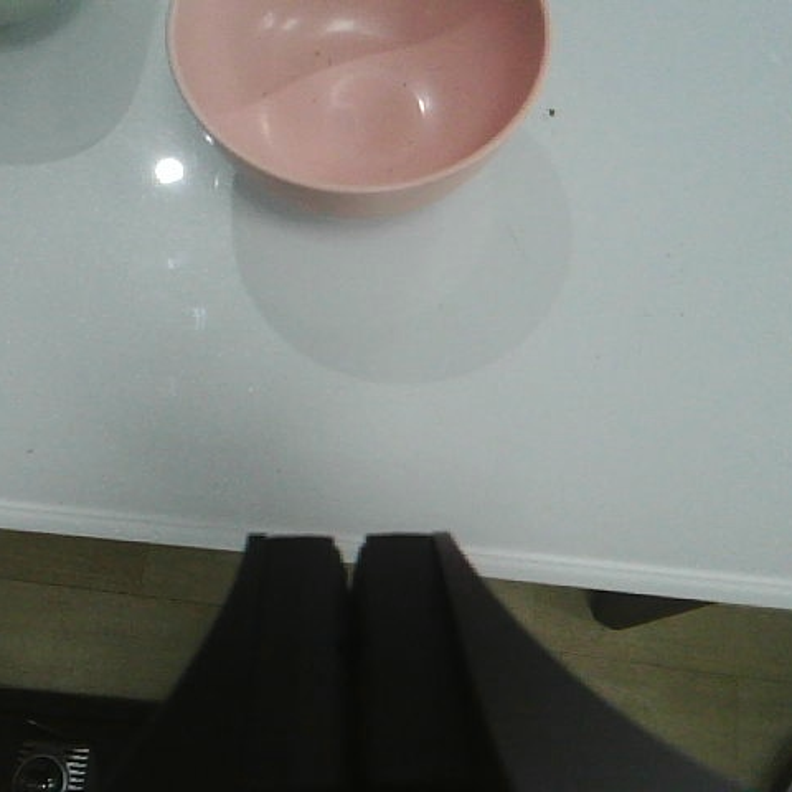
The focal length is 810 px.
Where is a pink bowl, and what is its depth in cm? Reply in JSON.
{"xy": [363, 106], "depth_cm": 33.0}
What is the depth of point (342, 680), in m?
0.084
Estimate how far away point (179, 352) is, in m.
0.312
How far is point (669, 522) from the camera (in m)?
0.292
